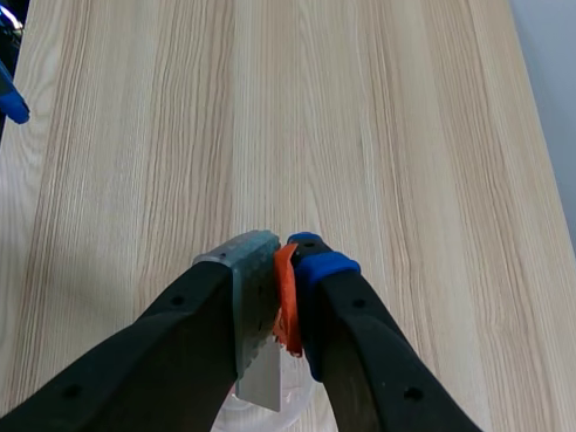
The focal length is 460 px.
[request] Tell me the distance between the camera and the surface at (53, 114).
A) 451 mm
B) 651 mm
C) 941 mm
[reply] A)
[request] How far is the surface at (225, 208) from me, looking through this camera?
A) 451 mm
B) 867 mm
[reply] A)
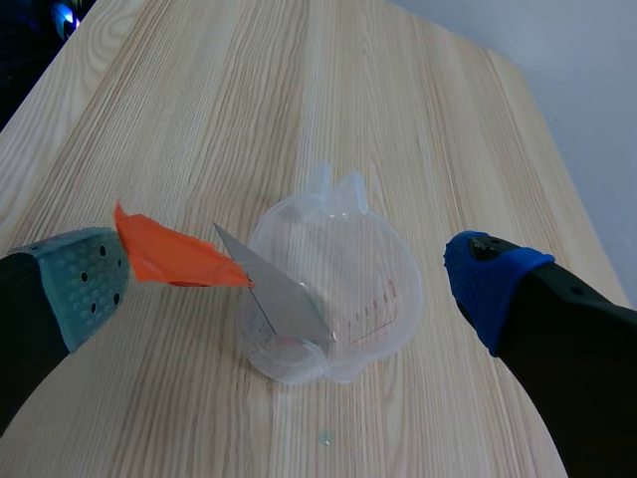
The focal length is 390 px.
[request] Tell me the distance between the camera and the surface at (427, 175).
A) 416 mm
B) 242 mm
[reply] A)
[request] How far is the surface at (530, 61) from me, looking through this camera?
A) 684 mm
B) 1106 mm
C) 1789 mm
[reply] A)
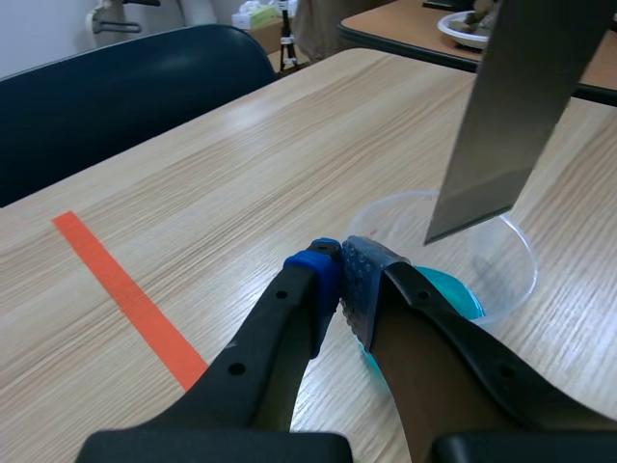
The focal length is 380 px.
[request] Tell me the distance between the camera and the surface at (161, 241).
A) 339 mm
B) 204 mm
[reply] A)
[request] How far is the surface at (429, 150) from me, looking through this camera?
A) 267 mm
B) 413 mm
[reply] B)
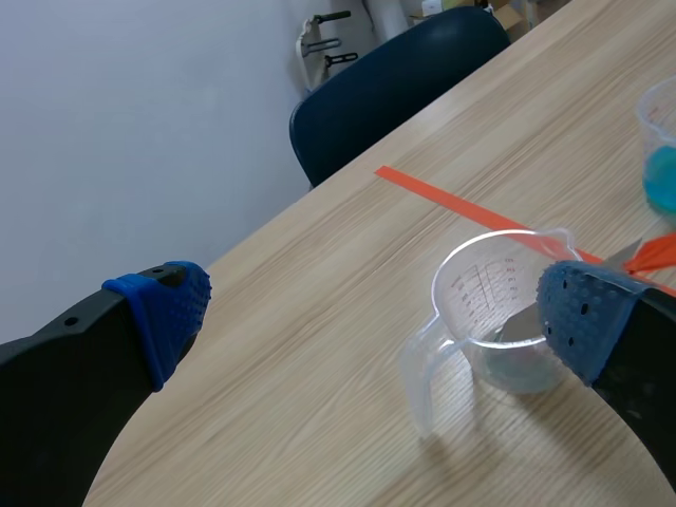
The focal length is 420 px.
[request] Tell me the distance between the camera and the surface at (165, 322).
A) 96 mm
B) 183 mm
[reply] A)
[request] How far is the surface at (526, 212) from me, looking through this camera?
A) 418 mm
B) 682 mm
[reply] A)
